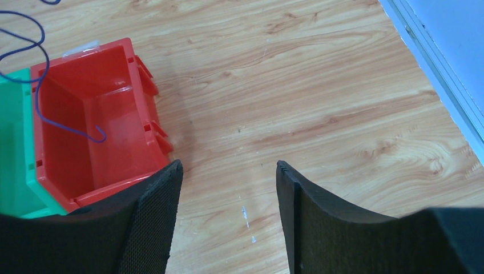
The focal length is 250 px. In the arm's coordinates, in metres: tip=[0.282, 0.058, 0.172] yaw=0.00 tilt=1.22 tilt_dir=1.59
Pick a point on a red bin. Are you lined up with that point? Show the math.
Red bin: pixel (98, 91)
Going straight down, the gripper lands at: (245, 197)
Offset right in the picture ≈ -0.204 m
Offset up in the picture ≈ 0.145 m
Picture right, in the arm's axes = (cos(yaw), sin(yaw)) = (cos(0.00), sin(0.00)) = (1.000, 0.000)
Picture up, in the arm's axes = (-sin(yaw), cos(yaw)) = (0.000, 1.000)
Move = offset right × picture right + offset up × picture up = -0.204 × (1.000, 0.000) + 0.145 × (0.000, 1.000) = (-0.204, 0.145) m
New position = tip + move = (0.282, 0.058) + (-0.204, 0.145) = (0.078, 0.203) m
Length of the move = √((-0.204)² + 0.145²) = 0.250 m
Lined up (within 0.02 m)? 0.250 ≥ 0.02, so no
